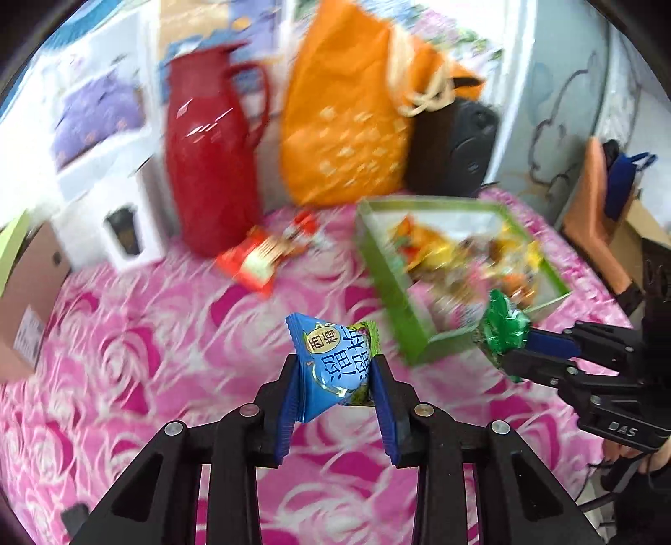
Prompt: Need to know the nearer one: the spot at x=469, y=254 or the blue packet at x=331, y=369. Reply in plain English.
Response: Checking the spot at x=469, y=254 against the blue packet at x=331, y=369, the one with less depth is the blue packet at x=331, y=369.

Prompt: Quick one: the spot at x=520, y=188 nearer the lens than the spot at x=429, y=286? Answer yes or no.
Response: No.

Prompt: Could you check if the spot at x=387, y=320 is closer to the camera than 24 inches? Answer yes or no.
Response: Yes.

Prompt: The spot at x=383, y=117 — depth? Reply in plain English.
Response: The camera is separated from the spot at x=383, y=117 by 13.3 inches.

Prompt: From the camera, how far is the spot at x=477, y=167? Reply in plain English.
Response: The distance from the camera to the spot at x=477, y=167 comes out to 14.5 inches.

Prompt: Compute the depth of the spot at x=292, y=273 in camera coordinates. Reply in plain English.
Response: Measured from the camera, the spot at x=292, y=273 is 12.7 inches away.

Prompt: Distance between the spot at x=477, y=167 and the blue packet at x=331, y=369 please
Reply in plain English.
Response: The vector from the spot at x=477, y=167 to the blue packet at x=331, y=369 has a length of 17.5 inches.

